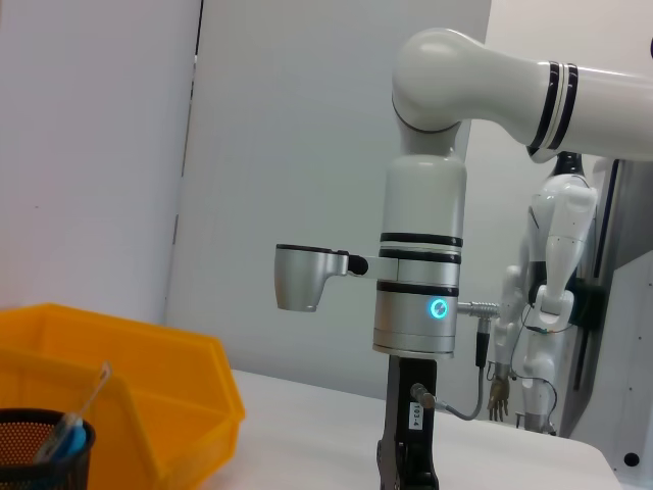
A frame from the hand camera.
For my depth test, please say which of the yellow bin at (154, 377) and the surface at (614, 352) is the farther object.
surface at (614, 352)
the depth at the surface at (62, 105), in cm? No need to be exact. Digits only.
61
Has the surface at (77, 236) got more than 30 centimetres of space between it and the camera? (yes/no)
yes
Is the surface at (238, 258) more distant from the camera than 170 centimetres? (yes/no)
no
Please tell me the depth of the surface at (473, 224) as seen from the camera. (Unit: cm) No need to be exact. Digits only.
230
